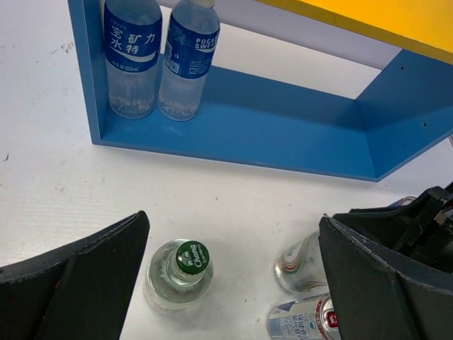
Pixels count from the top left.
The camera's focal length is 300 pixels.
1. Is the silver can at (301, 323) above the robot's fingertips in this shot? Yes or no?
No.
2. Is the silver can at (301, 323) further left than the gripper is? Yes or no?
no
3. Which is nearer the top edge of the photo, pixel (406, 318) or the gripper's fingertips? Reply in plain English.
The gripper's fingertips are nearer the top of the photo than pixel (406, 318).
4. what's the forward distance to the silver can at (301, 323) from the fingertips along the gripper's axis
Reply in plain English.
Only counting the approach direction, the silver can at (301, 323) is forward of the fingertip plane by 0.4 inches.
